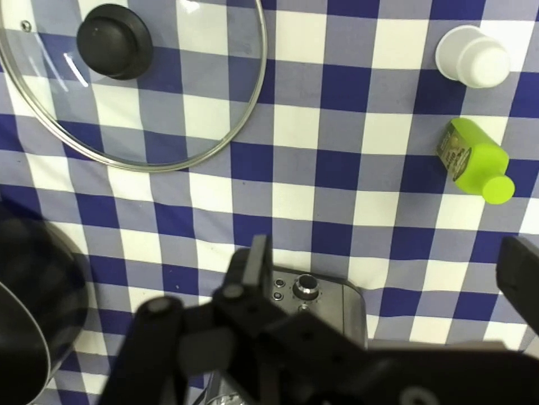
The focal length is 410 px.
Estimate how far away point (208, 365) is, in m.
0.113
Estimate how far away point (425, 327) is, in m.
0.510
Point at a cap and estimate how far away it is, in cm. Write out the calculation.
Pixel: (498, 189)
Endpoints: (482, 189), (514, 189)
Size in the image = 514 - 482 = 32 px
Actual size ≈ 2.2 cm
Distance = focal length × actual size / size in the image = 410 × 2.2 / 32 = 28.2 cm
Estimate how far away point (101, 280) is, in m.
0.512
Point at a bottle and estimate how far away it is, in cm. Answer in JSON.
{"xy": [474, 156], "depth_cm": 31.7}
